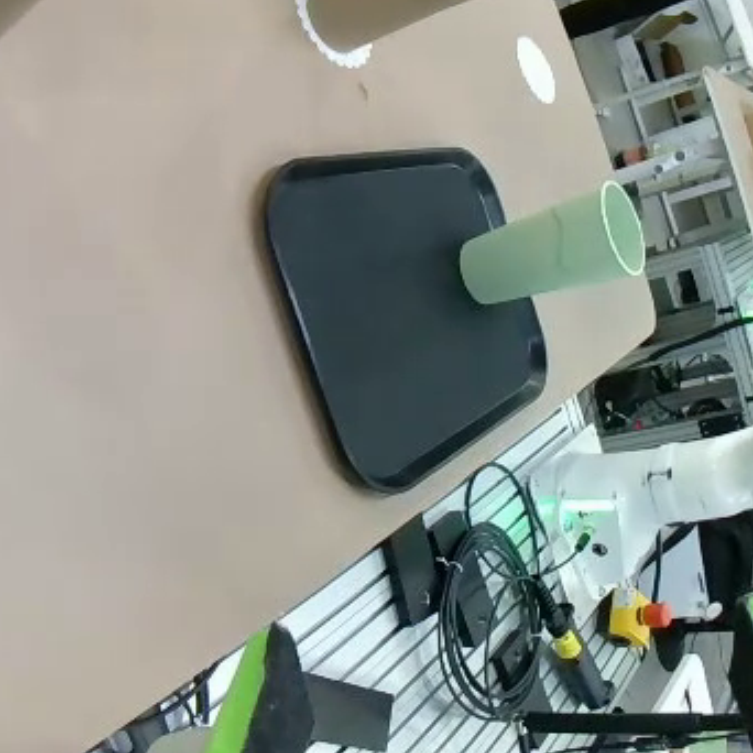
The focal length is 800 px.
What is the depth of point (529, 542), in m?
1.05
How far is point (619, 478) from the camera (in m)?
1.08
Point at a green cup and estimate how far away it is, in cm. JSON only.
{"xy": [584, 241], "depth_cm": 67.6}
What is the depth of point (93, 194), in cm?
43.4
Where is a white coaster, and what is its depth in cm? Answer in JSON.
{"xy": [359, 56], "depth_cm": 68.2}
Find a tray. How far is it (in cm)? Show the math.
Pixel: (417, 364)
Edge pixels: (360, 155), (459, 450)
Size in pixels = sqrt((459 - 360)**2 + (450 - 155)**2) = 311 px
True size ~ 26.5 cm
Distance = focal length * true size / size in pixels = 800 * 26.5 / 311 = 68.2 cm
